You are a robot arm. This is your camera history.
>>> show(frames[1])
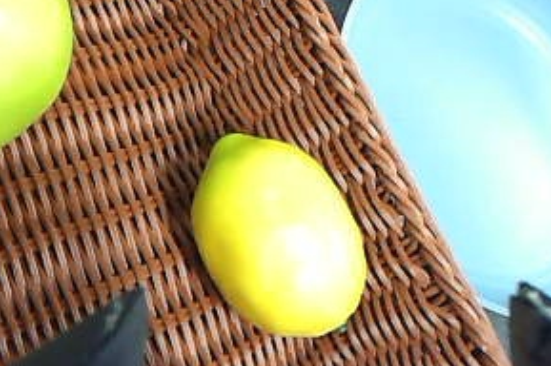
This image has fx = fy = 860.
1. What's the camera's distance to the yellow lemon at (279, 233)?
approximately 11.6in
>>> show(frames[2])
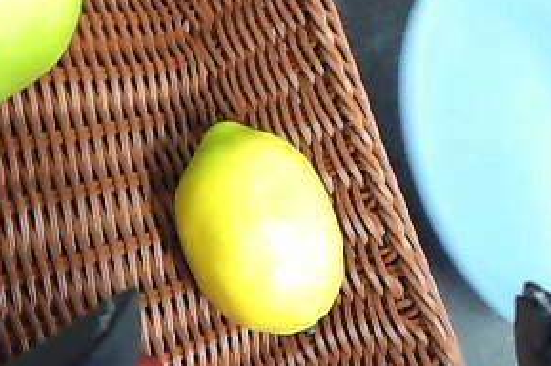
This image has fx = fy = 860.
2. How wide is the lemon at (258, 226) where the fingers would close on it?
approximately 2.2in
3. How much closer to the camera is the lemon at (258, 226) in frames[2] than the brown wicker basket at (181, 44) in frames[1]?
3.1in
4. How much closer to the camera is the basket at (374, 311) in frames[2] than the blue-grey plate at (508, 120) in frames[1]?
5.3in
